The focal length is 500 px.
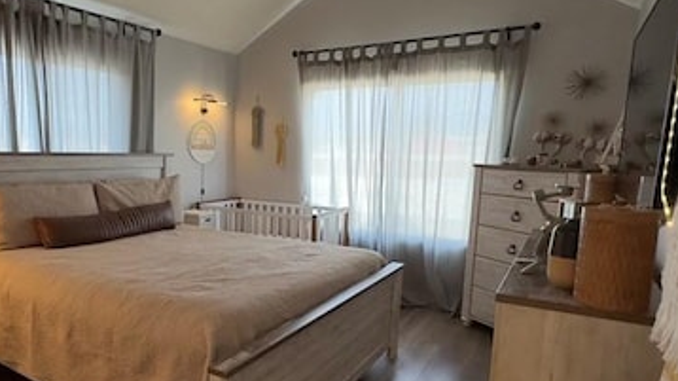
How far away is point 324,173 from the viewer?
15.5 feet

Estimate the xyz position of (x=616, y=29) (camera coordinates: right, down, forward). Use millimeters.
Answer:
(1781, -1045, 3776)

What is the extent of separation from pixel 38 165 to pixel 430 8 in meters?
3.17

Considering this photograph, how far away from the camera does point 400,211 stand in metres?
4.40

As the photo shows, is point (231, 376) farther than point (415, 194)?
No

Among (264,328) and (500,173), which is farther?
(500,173)

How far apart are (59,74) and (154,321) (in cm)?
232

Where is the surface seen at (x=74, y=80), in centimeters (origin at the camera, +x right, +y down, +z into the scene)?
(-187, -78, 331)

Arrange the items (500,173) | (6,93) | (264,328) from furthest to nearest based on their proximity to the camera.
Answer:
1. (500,173)
2. (6,93)
3. (264,328)

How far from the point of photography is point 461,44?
162 inches

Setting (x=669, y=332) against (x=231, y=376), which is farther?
(x=231, y=376)

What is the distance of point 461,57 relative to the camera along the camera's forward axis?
413 centimetres

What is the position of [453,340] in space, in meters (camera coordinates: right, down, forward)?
(0.76, 1.04, 3.55)

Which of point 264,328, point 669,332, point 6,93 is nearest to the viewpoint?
point 669,332

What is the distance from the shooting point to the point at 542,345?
52.6 inches

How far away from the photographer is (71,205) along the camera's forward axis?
2883 mm

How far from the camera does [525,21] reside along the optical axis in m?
3.99

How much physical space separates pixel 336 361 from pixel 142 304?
39.3 inches

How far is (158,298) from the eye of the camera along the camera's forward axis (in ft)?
5.93

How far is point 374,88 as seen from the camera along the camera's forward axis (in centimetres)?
440

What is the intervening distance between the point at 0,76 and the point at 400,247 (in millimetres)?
3272

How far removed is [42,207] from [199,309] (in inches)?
65.0

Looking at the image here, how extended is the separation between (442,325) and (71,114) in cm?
312
